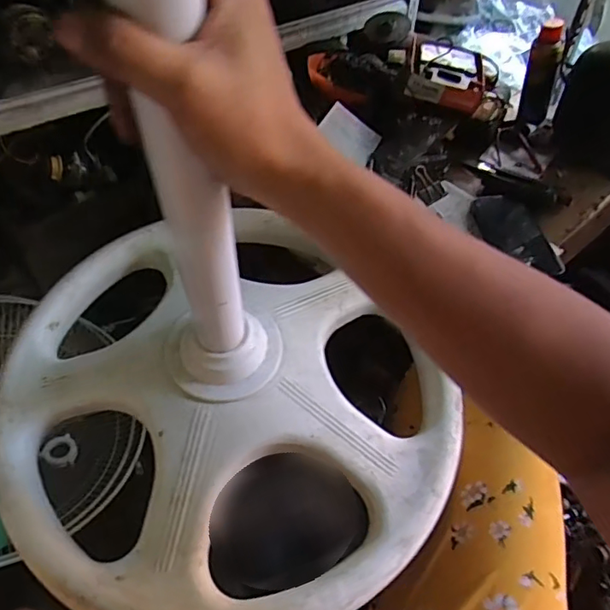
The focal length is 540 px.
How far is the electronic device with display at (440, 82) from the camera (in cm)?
92.6
